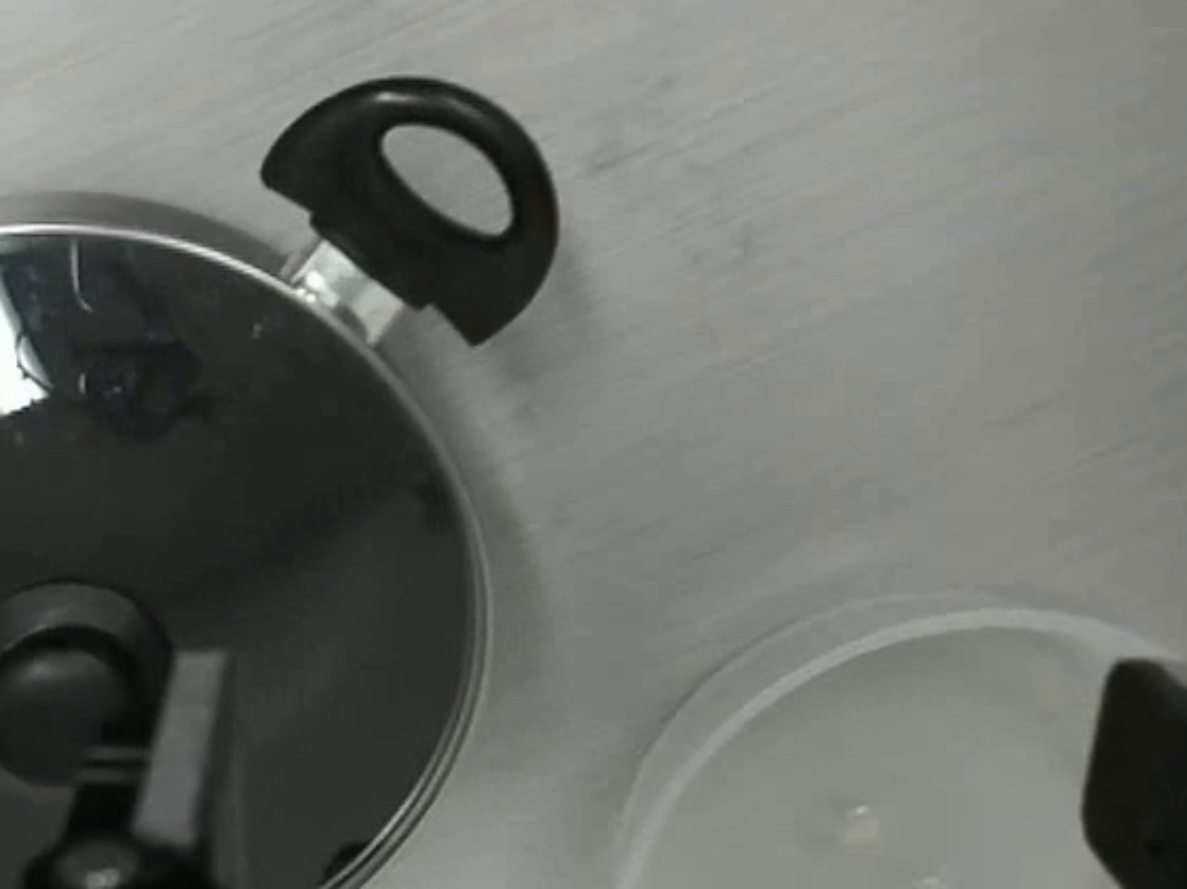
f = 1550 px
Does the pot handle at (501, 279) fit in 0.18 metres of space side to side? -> Yes.
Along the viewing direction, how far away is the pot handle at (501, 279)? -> About 43.3 centimetres.
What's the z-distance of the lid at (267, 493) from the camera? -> About 43.3 centimetres.
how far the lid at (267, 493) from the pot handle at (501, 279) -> About 8.9 centimetres.
